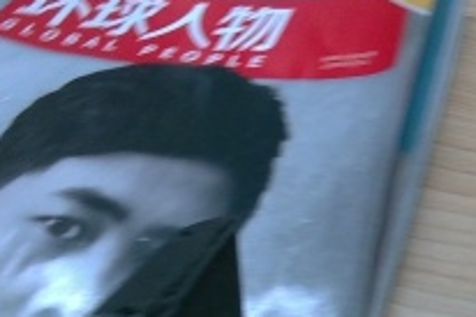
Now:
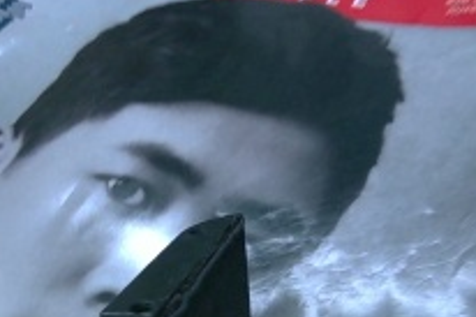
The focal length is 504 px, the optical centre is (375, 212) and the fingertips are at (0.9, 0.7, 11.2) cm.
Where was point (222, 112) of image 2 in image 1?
[143, 158]
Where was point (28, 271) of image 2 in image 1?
out of view
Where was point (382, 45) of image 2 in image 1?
[271, 96]
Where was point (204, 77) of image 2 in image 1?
[127, 132]
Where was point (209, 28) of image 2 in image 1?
[130, 92]
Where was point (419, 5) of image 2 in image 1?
[301, 63]
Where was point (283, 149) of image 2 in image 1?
[193, 184]
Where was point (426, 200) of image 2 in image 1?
[304, 212]
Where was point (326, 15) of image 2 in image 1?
[227, 75]
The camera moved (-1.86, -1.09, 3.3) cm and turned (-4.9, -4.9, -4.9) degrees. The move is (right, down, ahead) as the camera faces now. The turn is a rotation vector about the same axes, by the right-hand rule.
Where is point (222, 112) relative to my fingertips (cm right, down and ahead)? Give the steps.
In image 1: (143, 158)
Lens distortion: small, but the point shifts too little to triangulate reliably
Depth by eye ≈ 13.6 cm
Right of the camera = (x - centre x) · depth / focal length = (222 - 375) · 13.6 / 504 = -4.1 cm
Down from the camera = (y - centre y) · depth / focal length = (112 - 212) · 13.6 / 504 = -2.7 cm
Offset = (right, down, depth) - fingertips = (-4.1, -2.7, 13.6) - (0.9, 0.7, 11.2) = (-5.0, -3.4, 2.4) cm
Between the fingers? no
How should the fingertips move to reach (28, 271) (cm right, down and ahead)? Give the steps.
In image 1: out of view, so can't triangulate
Depth by eye ≈ 11.9 cm
Right of the camera = (x - centre x) · depth / focal length = (28 - 375) · 11.9 / 504 = -8.2 cm
Down from the camera = (y - centre y) · depth / focal length = (271 - 212) · 11.9 / 504 = 1.4 cm
Offset = (right, down, depth) - fingertips = (-8.2, 1.4, 11.9) - (0.9, 0.7, 11.2) = (-9.1, 0.7, 0.7) cm
Between the fingers? no
